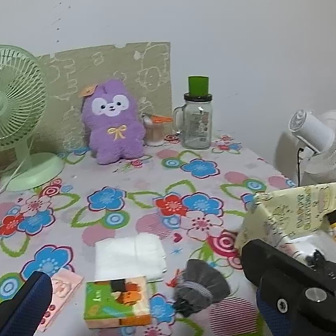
Weighing the folded white cloth seen at <130, 256> against the green lid seen at <198, 86> for camera distance, the nearer is the folded white cloth.
Side to side, the width of the purple plush seen at <112, 123> is about 13.5 cm.
Measured from the camera, the yellow patterned box seen at <290, 205> is 28.2 cm away.
Taking depth into account, the purple plush seen at <112, 123> and the folded white cloth seen at <130, 256> are 35.6 cm apart.
